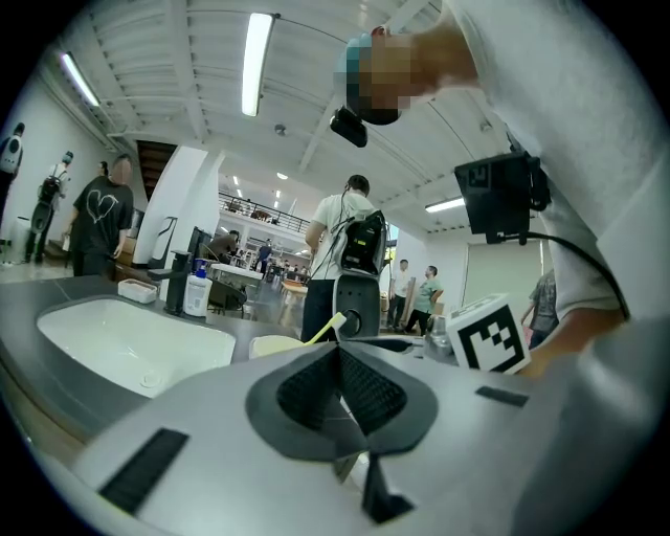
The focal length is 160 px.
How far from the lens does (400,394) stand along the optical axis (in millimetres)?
55

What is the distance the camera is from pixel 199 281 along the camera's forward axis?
1.140 feet

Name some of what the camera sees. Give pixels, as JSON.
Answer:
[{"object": "brush", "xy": [326, 329]}]

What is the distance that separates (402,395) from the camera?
0.054 metres

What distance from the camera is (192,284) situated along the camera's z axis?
33.3cm

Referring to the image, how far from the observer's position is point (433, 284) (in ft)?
7.864

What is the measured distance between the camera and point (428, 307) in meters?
2.310
